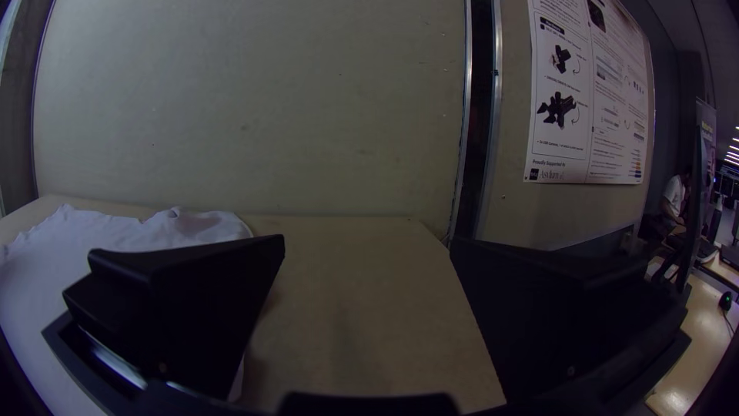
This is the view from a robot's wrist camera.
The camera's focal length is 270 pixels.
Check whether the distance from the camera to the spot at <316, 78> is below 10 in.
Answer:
No.
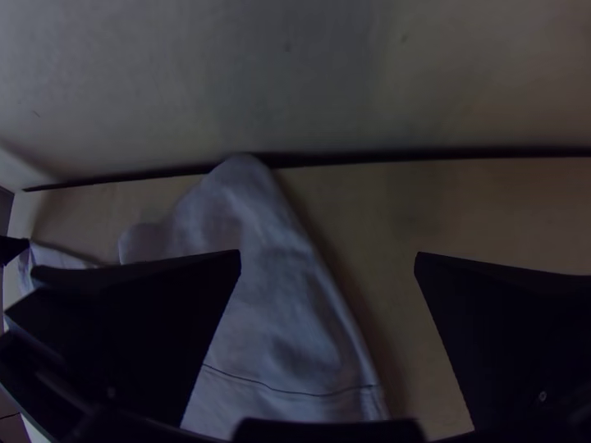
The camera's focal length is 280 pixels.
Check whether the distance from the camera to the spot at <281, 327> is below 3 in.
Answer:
No.
